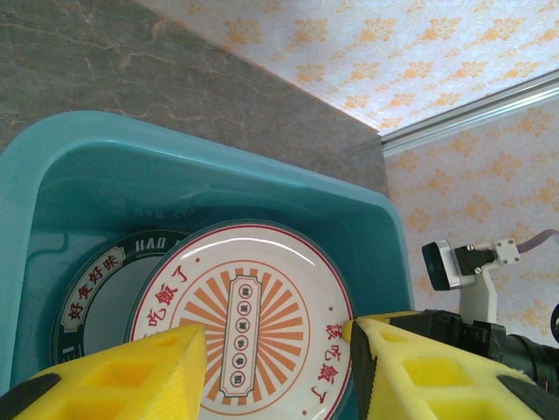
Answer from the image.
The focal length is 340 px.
On which side of the plastic bin at (x=90, y=178) do the gripper's jaws appear in the photo, left or right?
Answer: right
Sideways direction to move the gripper toward the plate at (x=266, y=295)?
Answer: left
Answer down or up: on screen, which way is the plastic bin at (x=90, y=178) from the plate at (x=266, y=295)?
Answer: up
